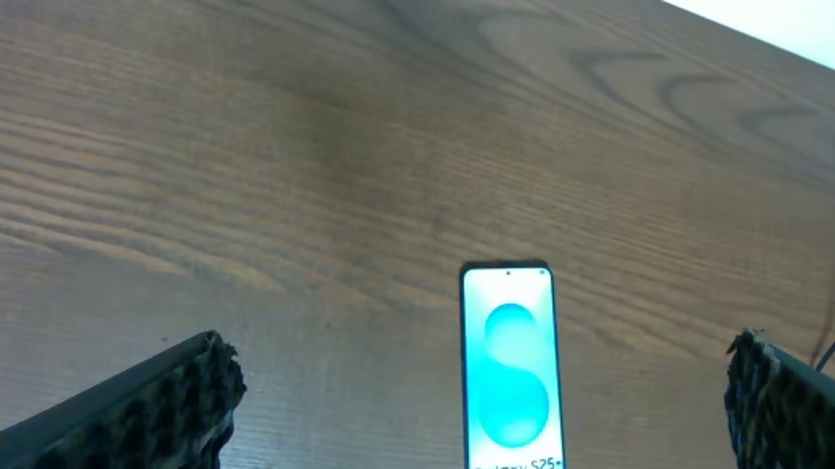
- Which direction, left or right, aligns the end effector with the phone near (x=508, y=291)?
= right
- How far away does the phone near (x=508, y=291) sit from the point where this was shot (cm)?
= 39.7
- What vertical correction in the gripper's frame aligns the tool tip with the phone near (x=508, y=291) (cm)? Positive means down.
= 17.5
